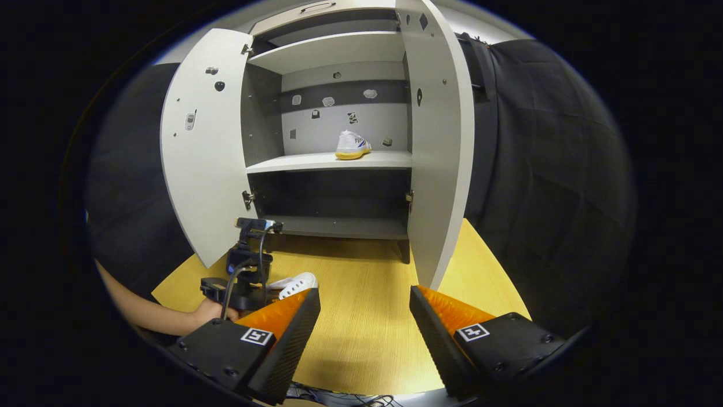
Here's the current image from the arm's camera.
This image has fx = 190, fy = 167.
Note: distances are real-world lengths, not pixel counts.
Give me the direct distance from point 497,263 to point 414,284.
310 mm
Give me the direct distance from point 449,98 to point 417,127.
184 mm
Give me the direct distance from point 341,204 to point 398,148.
319 mm
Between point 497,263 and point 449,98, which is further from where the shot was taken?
point 497,263
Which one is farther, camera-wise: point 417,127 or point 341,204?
point 341,204
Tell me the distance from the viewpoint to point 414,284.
434 mm
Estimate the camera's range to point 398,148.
655 mm
